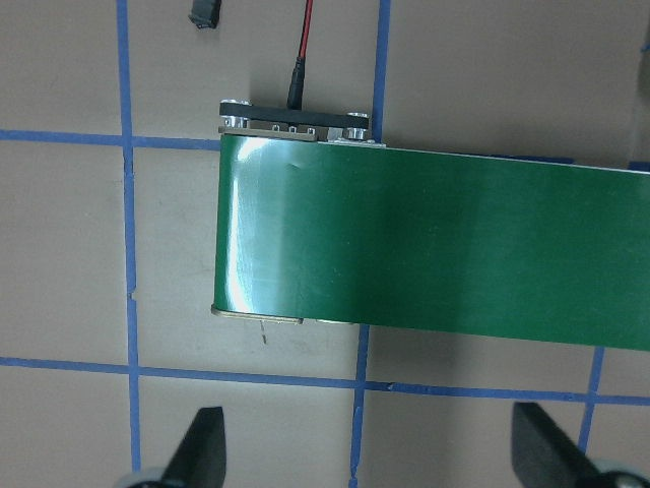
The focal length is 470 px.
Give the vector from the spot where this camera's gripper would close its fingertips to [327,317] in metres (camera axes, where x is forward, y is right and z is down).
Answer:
(0.244, -0.013, 0.004)

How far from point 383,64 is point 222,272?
0.238 metres

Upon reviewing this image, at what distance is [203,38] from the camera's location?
433 millimetres

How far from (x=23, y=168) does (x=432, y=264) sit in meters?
0.404

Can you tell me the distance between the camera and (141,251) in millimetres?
476

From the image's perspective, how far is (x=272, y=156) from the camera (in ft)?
1.257

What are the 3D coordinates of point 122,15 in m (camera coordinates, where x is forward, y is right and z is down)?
(0.432, -0.189, -0.212)

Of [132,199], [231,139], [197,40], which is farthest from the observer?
[132,199]

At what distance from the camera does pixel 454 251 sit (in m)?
0.393

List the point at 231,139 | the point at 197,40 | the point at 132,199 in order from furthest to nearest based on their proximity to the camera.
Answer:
the point at 132,199 → the point at 197,40 → the point at 231,139

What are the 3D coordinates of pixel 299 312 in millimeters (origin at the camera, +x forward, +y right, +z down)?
(405, -25, 57)

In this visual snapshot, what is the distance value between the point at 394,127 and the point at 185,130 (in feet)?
0.654

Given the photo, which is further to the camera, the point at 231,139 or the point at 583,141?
the point at 583,141

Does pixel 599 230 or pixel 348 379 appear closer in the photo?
pixel 599 230

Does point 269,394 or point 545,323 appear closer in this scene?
point 545,323

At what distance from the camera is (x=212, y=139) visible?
0.451 metres

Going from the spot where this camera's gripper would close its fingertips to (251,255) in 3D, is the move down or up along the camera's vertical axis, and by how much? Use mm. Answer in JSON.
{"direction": "up", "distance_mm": 49}

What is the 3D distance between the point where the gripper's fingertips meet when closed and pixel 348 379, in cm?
34.5

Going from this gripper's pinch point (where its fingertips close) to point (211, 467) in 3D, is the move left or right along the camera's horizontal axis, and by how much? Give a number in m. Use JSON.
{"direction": "left", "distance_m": 0.044}

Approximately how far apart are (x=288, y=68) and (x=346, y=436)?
0.381m

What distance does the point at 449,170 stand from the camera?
1.251ft

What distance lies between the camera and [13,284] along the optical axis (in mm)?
487

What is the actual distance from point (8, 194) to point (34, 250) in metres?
0.060

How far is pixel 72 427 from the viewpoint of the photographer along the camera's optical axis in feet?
1.696

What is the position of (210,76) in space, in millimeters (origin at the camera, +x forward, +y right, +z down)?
(440, -109, -158)

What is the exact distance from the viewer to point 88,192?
466 mm

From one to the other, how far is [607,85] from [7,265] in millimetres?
612
